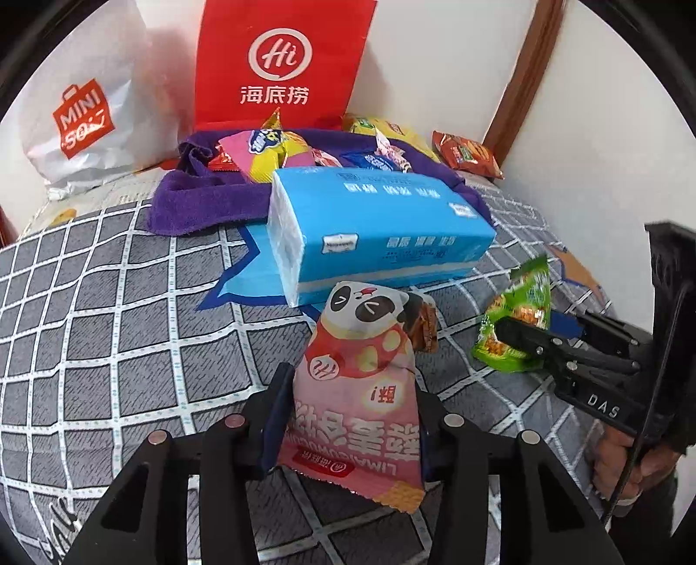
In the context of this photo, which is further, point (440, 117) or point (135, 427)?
point (440, 117)

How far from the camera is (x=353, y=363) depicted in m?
0.085

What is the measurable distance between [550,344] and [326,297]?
0.471 ft

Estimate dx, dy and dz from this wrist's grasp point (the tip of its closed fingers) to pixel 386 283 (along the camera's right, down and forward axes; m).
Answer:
(0.029, -0.048, 0.049)

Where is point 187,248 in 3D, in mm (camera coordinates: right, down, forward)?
(-118, -40, 175)

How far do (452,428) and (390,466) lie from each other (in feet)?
0.071

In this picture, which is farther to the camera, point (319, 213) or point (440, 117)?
point (440, 117)

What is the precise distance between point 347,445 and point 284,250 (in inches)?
4.68

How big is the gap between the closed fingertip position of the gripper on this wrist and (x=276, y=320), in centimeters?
5.2

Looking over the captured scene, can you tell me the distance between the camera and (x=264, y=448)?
6.5 cm

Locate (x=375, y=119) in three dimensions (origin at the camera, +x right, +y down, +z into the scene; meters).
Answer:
(0.059, -0.343, 0.416)

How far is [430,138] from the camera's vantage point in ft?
1.724

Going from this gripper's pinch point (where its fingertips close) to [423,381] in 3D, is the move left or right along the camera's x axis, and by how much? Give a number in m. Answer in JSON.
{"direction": "right", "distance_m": 0.047}

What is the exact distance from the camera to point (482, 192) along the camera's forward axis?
1.281 feet

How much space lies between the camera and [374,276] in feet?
0.549

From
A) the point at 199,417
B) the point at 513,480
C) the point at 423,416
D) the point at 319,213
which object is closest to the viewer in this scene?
the point at 513,480

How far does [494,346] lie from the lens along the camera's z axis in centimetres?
16.5

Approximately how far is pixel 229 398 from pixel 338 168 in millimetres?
165

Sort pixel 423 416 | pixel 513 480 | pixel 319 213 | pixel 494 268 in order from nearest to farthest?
pixel 513 480, pixel 423 416, pixel 319 213, pixel 494 268

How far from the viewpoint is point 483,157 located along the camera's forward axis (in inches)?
19.86

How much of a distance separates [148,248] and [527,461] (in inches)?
9.85

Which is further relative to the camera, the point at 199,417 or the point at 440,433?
the point at 199,417

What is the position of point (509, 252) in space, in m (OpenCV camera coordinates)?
(0.202, -0.061, 0.279)

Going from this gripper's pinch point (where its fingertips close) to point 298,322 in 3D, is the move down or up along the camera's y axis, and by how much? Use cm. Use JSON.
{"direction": "up", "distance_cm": 2.3}

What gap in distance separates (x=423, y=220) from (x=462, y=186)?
0.195 meters

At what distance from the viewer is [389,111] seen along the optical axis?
44.5 cm

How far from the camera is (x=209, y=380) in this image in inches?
4.73
